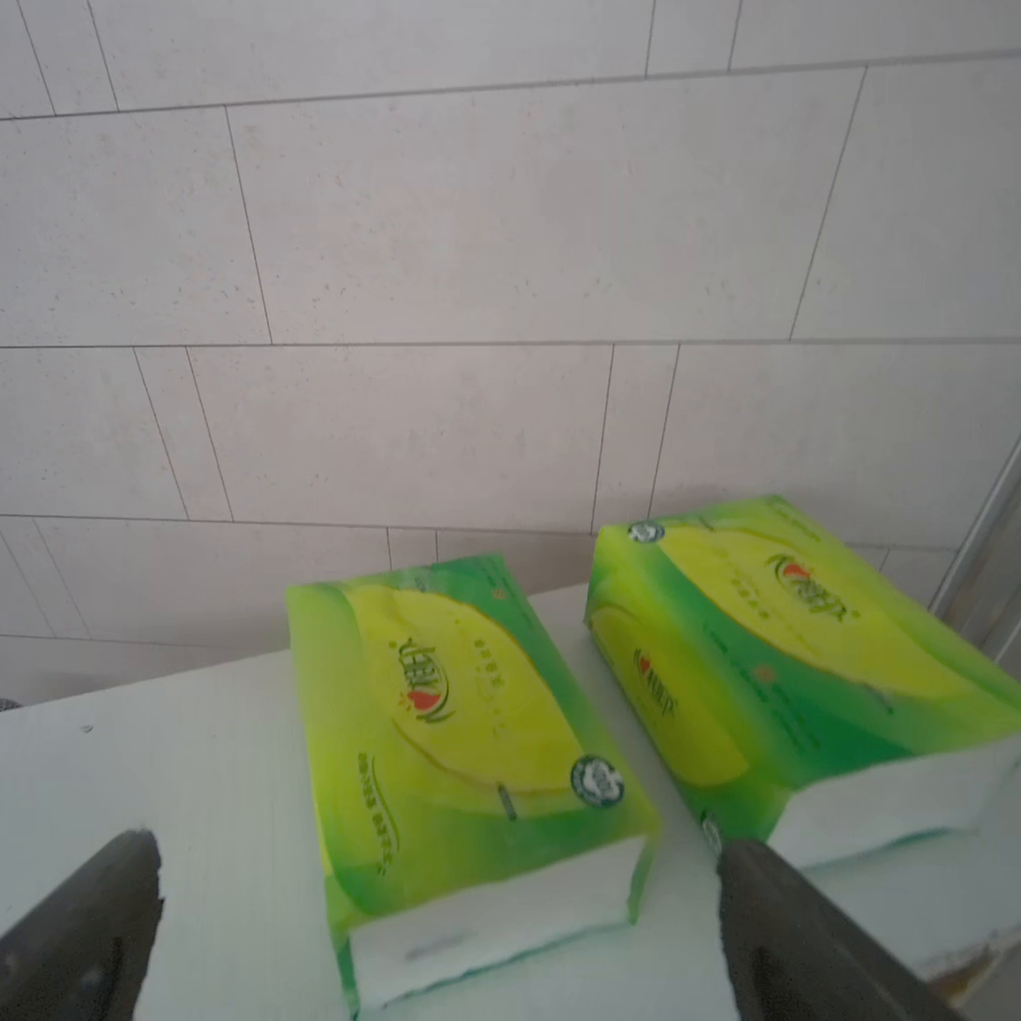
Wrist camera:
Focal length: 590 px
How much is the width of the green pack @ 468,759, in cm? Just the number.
10
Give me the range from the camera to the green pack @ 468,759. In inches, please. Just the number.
7
